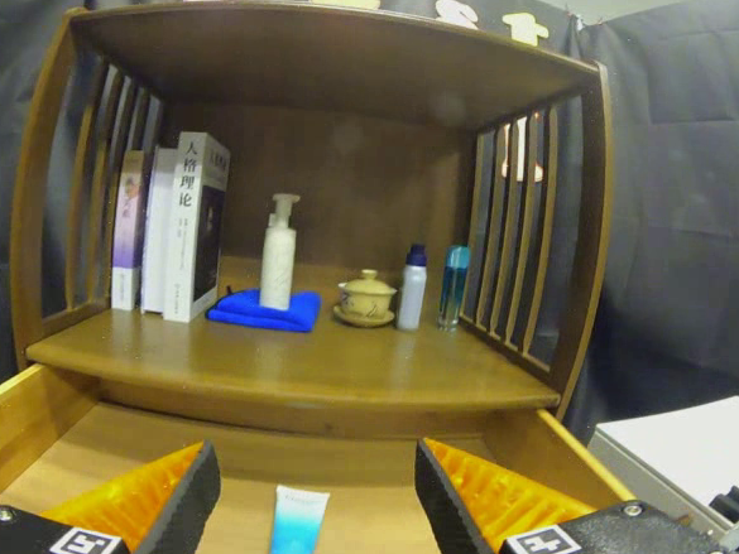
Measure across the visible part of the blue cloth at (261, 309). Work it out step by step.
Physical size ~ 14.1 cm
Opposite edges: (213, 307), (319, 312)
Size in the image = sqrt((319 - 213)**2 + (312 - 307)**2) = 106 px
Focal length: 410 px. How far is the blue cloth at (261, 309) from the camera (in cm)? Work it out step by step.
Depth = focal length * physical size / size in the image = 410 * 14.1 / 106 = 54.5 cm
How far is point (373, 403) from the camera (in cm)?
33.3
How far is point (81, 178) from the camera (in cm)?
39.6
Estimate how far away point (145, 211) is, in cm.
50.2
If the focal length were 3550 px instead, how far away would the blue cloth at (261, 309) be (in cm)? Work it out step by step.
Depth = focal length * physical size / size in the image = 3550 * 14.1 / 106 = 472.2 cm
